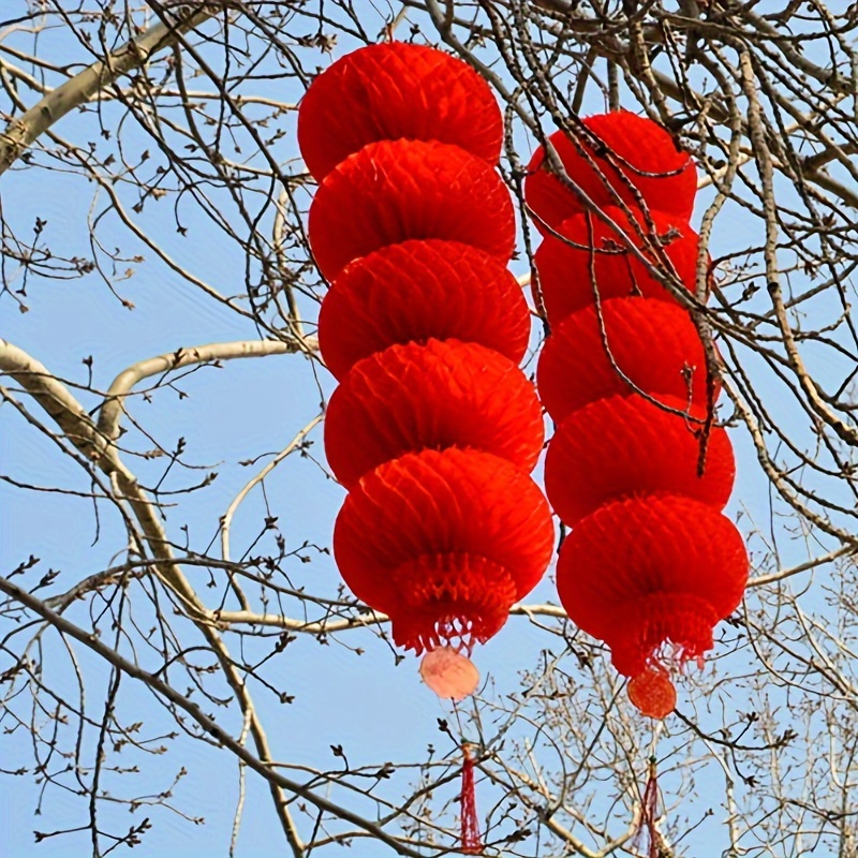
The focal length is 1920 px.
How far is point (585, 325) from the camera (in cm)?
272.7
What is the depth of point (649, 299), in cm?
275.0
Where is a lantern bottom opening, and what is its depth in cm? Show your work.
Position in the image: (450, 601)
Opposite edges: (391, 617), (514, 585)
Span in pixels = sqrt((514 - 391)**2 + (617 - 585)**2) = 127 px
True span ~ 16.0 cm
Distance = focal length * true span / span in pixels = 1920 * 16.0 / 127 = 241.9 cm
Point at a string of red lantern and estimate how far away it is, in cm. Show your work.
Position in the image: (632, 403)
Opposite edges: (602, 116), (662, 716)
Span in pixels = sqrt((662 - 602)**2 + (716 - 116)**2) = 603 px
True span ~ 82.5 cm
Distance = focal length * true span / span in pixels = 1920 * 82.5 / 603 = 262.7 cm
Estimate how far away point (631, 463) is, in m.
2.560
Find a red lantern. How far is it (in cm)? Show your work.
Position in the image: (434, 354)
Opposite edges: (389, 52), (479, 849)
Span in pixels = sqrt((479 - 389)**2 + (849 - 52)**2) = 802 px
True span ~ 108.5 cm
Distance = focal length * true span / span in pixels = 1920 * 108.5 / 802 = 259.8 cm
